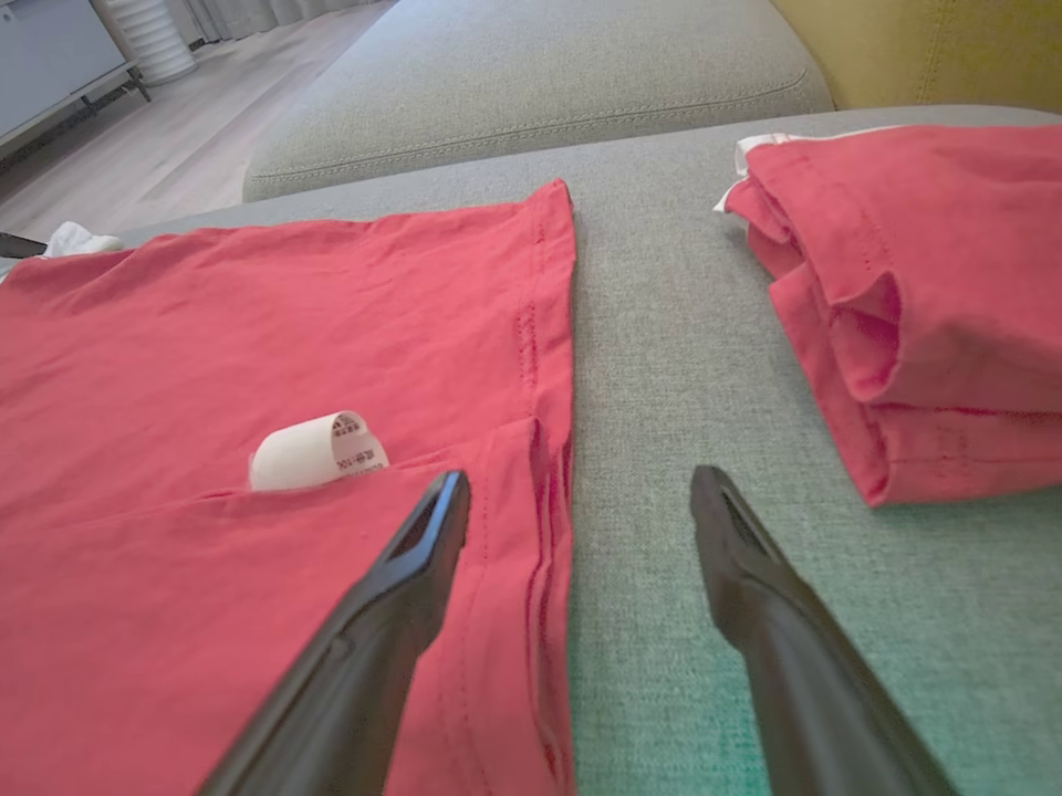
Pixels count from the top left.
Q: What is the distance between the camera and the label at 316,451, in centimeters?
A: 14
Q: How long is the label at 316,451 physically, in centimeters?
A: 3
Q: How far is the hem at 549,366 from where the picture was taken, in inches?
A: 6
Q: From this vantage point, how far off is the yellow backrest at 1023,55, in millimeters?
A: 340
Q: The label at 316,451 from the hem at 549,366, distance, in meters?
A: 0.07
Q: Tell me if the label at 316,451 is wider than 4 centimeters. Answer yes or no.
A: No.
